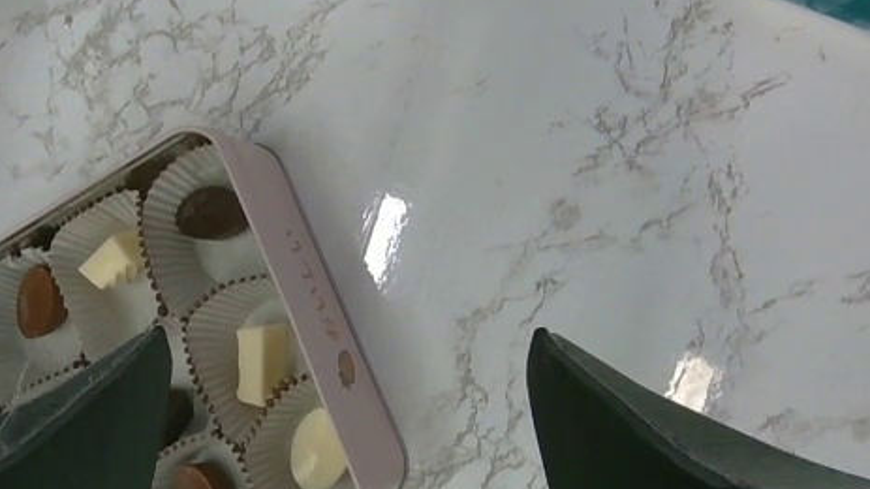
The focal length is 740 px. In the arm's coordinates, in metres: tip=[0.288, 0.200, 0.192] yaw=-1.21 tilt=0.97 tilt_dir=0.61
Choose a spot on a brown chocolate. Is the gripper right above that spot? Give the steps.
Brown chocolate: at (211, 215)
Spot straight below the gripper: (494, 321)
Error right in the picture ≈ -0.125 m
Error up in the picture ≈ 0.049 m
Picture right, in the arm's axes = (cos(yaw), sin(yaw)) = (cos(-1.21), sin(-1.21)) = (0.353, -0.936)
Picture up, in the arm's axes = (-sin(yaw), cos(yaw)) = (0.936, 0.353)
Move = error right * picture right + error up * picture up = -0.125 * (0.353, -0.936) + 0.049 * (0.936, 0.353) = (0.002, 0.134) m
New position = tip + move = (0.288, 0.200) + (0.002, 0.134) = (0.290, 0.334) m
Distance to move = sqrt(0.002^2 + 0.134^2) = 0.134 m
Lined up (within 0.02 m)? 0.134 >= 0.02, so no
